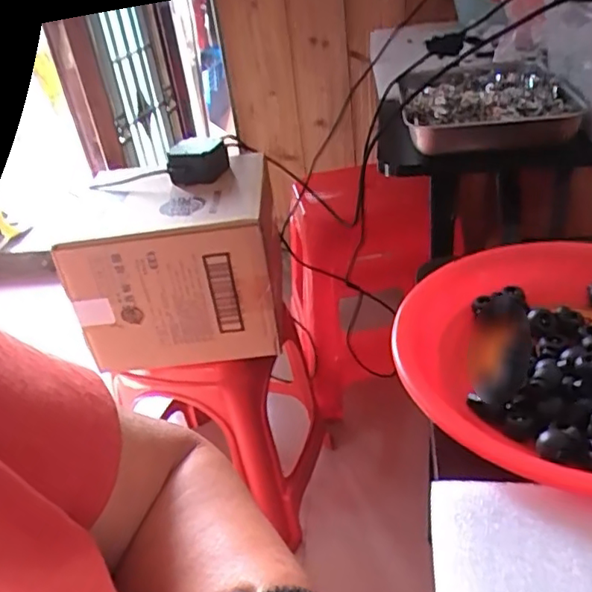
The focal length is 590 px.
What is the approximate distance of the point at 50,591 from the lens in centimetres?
20.6

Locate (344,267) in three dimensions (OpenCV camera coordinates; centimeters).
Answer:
(9.9, -5.8, 121.0)

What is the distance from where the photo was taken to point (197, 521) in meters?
0.291

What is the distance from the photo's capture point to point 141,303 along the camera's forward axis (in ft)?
2.729

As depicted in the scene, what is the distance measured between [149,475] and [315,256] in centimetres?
100.1

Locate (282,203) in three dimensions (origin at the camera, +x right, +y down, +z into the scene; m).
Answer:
(-0.031, -0.222, 1.419)

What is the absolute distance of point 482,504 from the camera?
0.288m

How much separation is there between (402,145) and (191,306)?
36.1cm

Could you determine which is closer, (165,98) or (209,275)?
(209,275)

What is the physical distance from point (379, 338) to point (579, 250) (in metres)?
0.737

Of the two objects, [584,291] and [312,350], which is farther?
[312,350]

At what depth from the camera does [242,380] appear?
0.921 m

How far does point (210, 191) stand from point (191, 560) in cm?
64.7

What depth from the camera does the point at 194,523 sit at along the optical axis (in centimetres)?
29.0

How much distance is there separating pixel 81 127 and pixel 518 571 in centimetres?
132.1

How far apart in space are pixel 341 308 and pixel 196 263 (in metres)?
0.476

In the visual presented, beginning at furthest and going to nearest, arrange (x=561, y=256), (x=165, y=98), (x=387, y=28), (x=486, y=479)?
(x=165, y=98) → (x=387, y=28) → (x=561, y=256) → (x=486, y=479)

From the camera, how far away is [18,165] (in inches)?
82.31

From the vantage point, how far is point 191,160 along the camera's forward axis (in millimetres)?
886

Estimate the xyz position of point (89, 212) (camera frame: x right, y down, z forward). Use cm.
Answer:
(-72.1, -29.2, 207.1)

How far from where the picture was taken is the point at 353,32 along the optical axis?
128.5 cm

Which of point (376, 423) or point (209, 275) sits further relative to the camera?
point (376, 423)

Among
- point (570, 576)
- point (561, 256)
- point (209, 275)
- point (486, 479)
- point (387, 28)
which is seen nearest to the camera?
point (570, 576)
